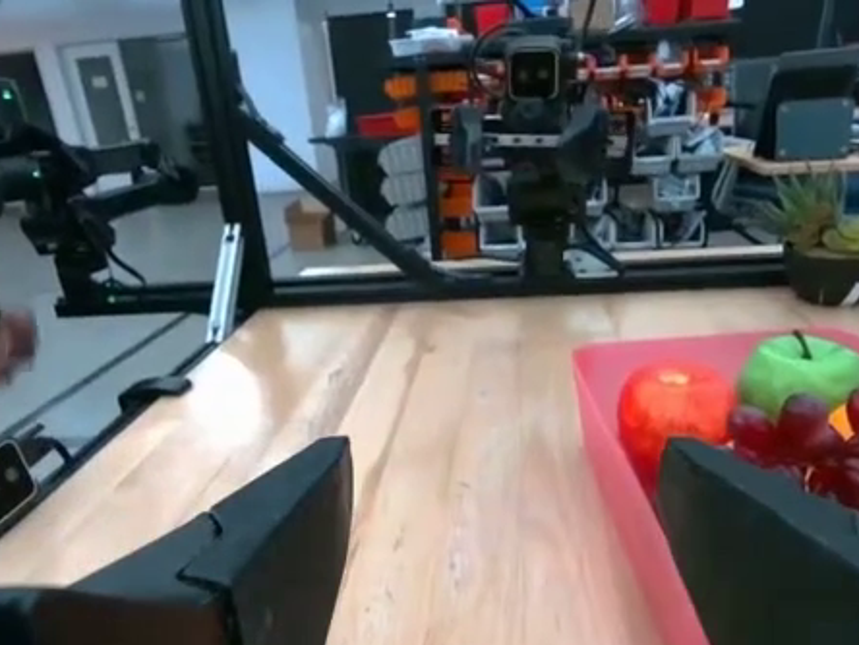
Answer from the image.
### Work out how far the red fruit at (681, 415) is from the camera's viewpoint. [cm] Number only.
35.0

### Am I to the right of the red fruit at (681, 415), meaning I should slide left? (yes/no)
No

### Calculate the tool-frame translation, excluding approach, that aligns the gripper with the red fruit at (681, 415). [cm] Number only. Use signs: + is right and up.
12.2, -10.2

